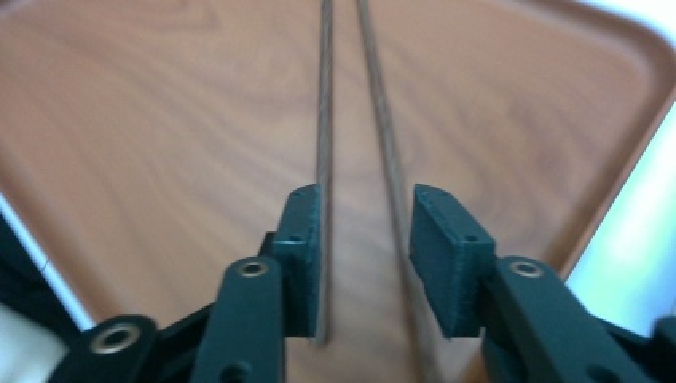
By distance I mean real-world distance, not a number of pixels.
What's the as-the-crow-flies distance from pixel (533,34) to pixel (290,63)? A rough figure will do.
13 cm
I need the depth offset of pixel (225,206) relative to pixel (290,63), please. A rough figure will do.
-4 cm
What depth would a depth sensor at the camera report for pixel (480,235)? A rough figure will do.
8 cm
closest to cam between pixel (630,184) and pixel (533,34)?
pixel (630,184)
